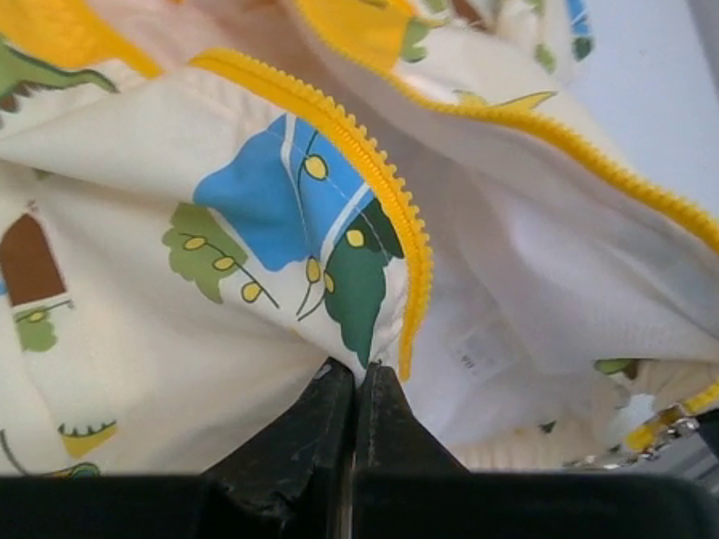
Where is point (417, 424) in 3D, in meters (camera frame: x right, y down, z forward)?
(0.009, 0.025, 0.100)

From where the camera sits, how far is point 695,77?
64.0 cm

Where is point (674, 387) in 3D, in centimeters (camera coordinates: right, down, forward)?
(8.9, 3.3, 17.1)

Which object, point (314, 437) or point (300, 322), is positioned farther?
point (300, 322)

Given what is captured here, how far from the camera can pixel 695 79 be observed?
639 mm

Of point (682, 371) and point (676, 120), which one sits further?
point (676, 120)

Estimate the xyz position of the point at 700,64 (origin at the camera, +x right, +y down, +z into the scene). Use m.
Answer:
(0.357, -0.215, 0.652)

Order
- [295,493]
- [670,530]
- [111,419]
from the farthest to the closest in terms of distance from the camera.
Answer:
[111,419]
[295,493]
[670,530]

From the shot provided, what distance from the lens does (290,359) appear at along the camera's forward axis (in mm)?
158

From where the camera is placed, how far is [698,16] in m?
0.687

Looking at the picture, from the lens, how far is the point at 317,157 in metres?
0.141

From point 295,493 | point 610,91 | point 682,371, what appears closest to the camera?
point 295,493

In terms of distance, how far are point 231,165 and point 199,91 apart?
0.80 inches

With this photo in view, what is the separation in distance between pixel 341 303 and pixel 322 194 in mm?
24

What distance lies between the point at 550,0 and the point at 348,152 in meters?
0.379

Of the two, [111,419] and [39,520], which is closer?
[39,520]

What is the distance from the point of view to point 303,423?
0.332 ft

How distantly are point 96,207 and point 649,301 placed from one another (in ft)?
0.515

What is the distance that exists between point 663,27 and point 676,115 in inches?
3.91

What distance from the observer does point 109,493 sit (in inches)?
1.33

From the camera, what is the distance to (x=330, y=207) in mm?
136

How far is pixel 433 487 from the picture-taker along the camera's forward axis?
0.110 feet
